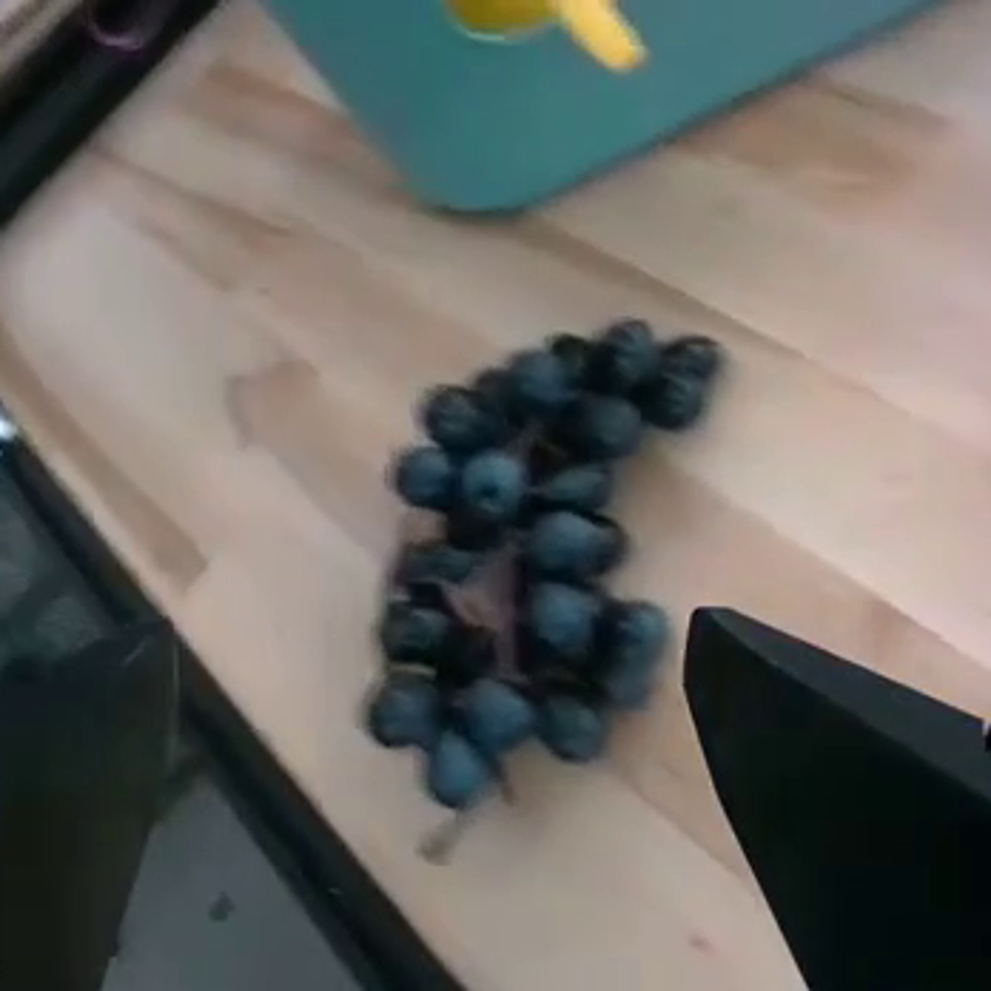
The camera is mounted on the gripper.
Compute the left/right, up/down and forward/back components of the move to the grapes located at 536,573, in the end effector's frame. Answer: Right 3.2 centimeters; down 4.0 centimeters; forward 11.3 centimeters.
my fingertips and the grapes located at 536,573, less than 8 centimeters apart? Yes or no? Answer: No.
